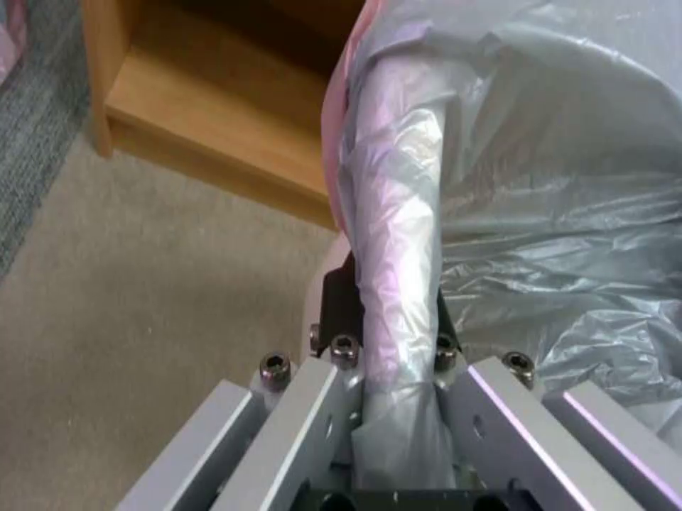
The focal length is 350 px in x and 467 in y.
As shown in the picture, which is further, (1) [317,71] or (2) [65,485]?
(1) [317,71]

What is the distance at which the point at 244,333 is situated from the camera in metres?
0.434

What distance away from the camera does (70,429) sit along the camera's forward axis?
12.81 inches

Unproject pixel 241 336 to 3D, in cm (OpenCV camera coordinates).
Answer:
(-12.2, 7.4, 43.0)

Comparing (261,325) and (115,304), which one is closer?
(115,304)

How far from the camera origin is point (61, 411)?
1.076 ft

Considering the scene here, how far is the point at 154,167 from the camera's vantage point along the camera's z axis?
18.22 inches

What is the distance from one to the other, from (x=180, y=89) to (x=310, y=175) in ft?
0.614

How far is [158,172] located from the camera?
0.463 meters

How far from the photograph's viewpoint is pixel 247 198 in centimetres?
50.6

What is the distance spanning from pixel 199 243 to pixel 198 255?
1.4cm

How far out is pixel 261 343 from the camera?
0.439 metres

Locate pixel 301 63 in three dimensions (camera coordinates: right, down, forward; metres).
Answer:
(-0.065, -0.243, 0.583)

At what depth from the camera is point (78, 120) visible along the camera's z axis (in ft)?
1.458

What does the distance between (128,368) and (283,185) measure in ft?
0.806

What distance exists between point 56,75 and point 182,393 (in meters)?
0.362

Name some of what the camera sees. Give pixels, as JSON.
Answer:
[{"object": "bag", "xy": [398, 284]}]

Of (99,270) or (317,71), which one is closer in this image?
(99,270)
